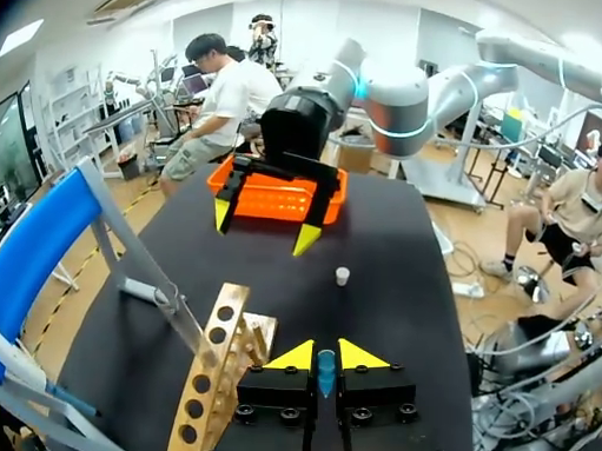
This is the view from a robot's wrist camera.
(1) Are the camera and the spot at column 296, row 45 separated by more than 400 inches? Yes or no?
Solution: No
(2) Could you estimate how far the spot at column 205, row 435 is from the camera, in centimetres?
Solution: 16.5 centimetres from the camera.
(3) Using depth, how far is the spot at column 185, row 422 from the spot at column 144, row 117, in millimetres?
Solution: About 5072 millimetres, straight-line.
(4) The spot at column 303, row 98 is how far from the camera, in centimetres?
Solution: Roughly 23.1 centimetres from the viewpoint.
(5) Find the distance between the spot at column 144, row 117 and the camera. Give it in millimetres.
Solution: Looks like 3706 millimetres.
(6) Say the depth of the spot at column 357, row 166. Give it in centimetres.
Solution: Roughly 227.7 centimetres.
